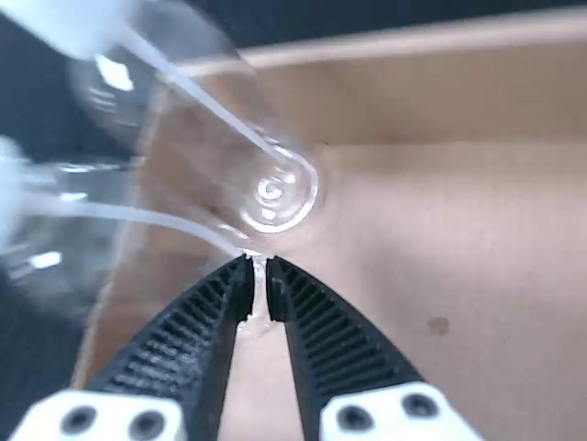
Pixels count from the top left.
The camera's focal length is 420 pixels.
Q: Which one is farther, camera-wise: the point at column 435, row 251 or the point at column 361, row 424? Reply in plain English.
A: Between the point at column 435, row 251 and the point at column 361, row 424, the greater distance from the camera belongs to the point at column 435, row 251.
Q: What's the distance to the point at column 385, row 302 from the camera position? Reply in plain English.
A: The estimated depth of the point at column 385, row 302 from the camera is 6.3 in.
Q: camera distance: the point at column 455, row 22 less than the point at column 423, row 422? Write 1 for yes and 0 for no.
A: 0
Q: From this vantage point, how far off is the point at column 393, row 279? Reply in plain English.
A: Looking through the camera, the point at column 393, row 279 is about 6.3 in away.
Q: Quick check: how far is the point at column 517, row 293 from the point at column 385, row 302? Reply in plain English.
A: The direct distance between the point at column 517, row 293 and the point at column 385, row 302 works out to 1.8 in.
